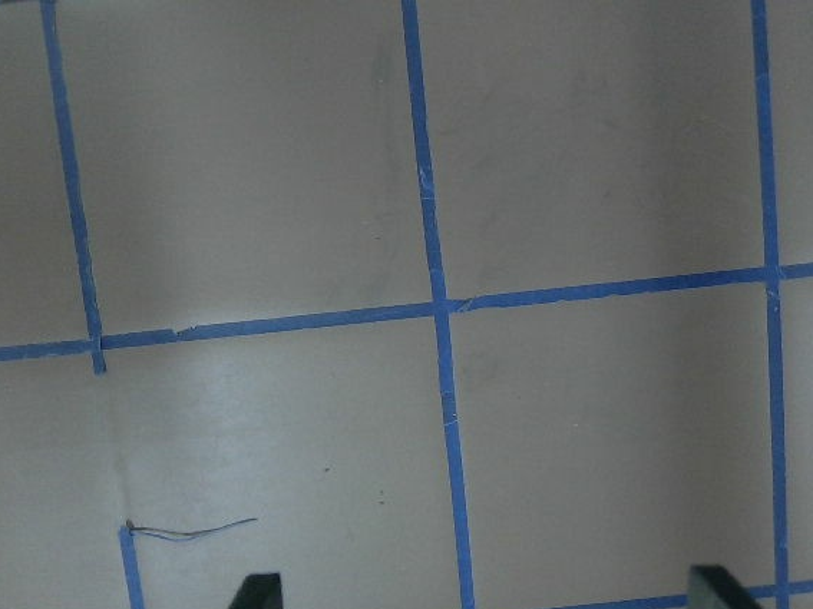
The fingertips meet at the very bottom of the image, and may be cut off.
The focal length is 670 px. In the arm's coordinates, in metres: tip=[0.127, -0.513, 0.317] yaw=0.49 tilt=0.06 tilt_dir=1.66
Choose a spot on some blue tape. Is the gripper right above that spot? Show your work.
Blue tape: pixel (63, 135)
Spot straight below the gripper: (442, 401)
Error right in the picture ≈ -0.256 m
Error up in the picture ≈ 0.193 m
Picture right, in the arm's axes = (cos(yaw), sin(yaw)) = (cos(0.49), sin(0.49)) = (0.882, 0.471)
Picture up, in the arm's axes = (-sin(yaw), cos(yaw)) = (-0.471, 0.882)
Move = error right × picture right + error up × picture up = -0.256 × (0.882, 0.471) + 0.193 × (-0.471, 0.882) = (-0.317, 0.050) m
Goal = tip + move = (0.127, -0.513) + (-0.317, 0.050) = (-0.190, -0.463) m
Length of the move = √((-0.317)² + 0.050²) = 0.321 m
Lined up (within 0.02 m)? 0.321 ≥ 0.02, so no
